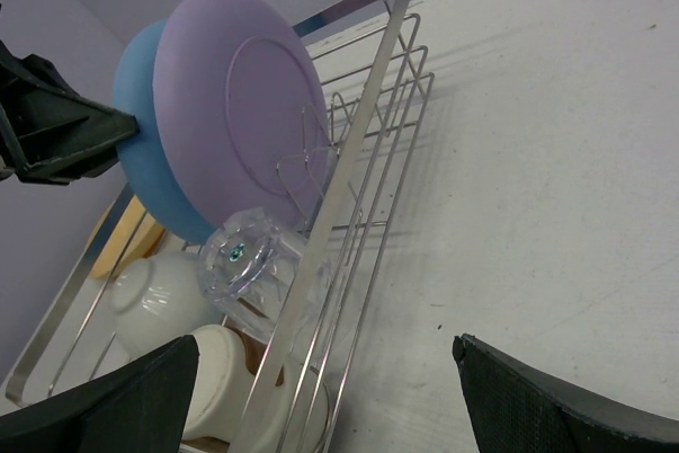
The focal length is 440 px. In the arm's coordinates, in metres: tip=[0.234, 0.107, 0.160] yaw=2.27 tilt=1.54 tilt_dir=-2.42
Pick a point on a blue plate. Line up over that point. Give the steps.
Blue plate: pixel (142, 157)
Where the gripper would land: (480, 443)
Offset right in the picture ≈ -0.153 m
Offset up in the picture ≈ 0.190 m
Picture right, in the arm's axes = (cos(yaw), sin(yaw)) = (cos(2.27), sin(2.27)) = (-0.644, 0.765)
Picture up, in the arm's axes = (-sin(yaw), cos(yaw)) = (-0.765, -0.644)
Move = offset right × picture right + offset up × picture up = -0.153 × (-0.644, 0.765) + 0.190 × (-0.765, -0.644) = (-0.047, -0.239) m
Target = tip + move = (0.234, 0.107) + (-0.047, -0.239) = (0.187, -0.132) m
Distance to move = √((-0.047)² + (-0.239)²) = 0.244 m
Lined up before moving (within 0.02 m)? 0.244 ≥ 0.02, so no
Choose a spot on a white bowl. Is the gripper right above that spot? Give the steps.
White bowl: pixel (159, 304)
Where the gripper would land: (480, 443)
Offset right in the picture ≈ -0.218 m
Offset up in the picture ≈ 0.131 m
Picture right, in the arm's axes = (cos(yaw), sin(yaw)) = (cos(2.27), sin(2.27)) = (-0.644, 0.765)
Picture up, in the arm's axes = (-sin(yaw), cos(yaw)) = (-0.765, -0.644)
Move = offset right × picture right + offset up × picture up = -0.218 × (-0.644, 0.765) + 0.131 × (-0.765, -0.644) = (0.040, -0.251) m
Target = tip + move = (0.234, 0.107) + (0.040, -0.251) = (0.274, -0.144) m
Distance to move = √(0.040² + (-0.251)²) = 0.254 m
Lined up (within 0.02 m)? 0.254 ≥ 0.02, so no
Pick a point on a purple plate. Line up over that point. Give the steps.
Purple plate: pixel (240, 104)
Where the gripper would land: (480, 443)
Offset right in the picture ≈ -0.078 m
Offset up in the picture ≈ 0.215 m
Picture right, in the arm's axes = (cos(yaw), sin(yaw)) = (cos(2.27), sin(2.27)) = (-0.644, 0.765)
Picture up, in the arm's axes = (-sin(yaw), cos(yaw)) = (-0.765, -0.644)
Move = offset right × picture right + offset up × picture up = -0.078 × (-0.644, 0.765) + 0.215 × (-0.765, -0.644) = (-0.114, -0.198) m
Target = tip + move = (0.234, 0.107) + (-0.114, -0.198) = (0.120, -0.091) m
Distance to move = √((-0.114)² + (-0.198)²) = 0.228 m
Lined up before moving (within 0.02 m)? 0.228 ≥ 0.02, so no
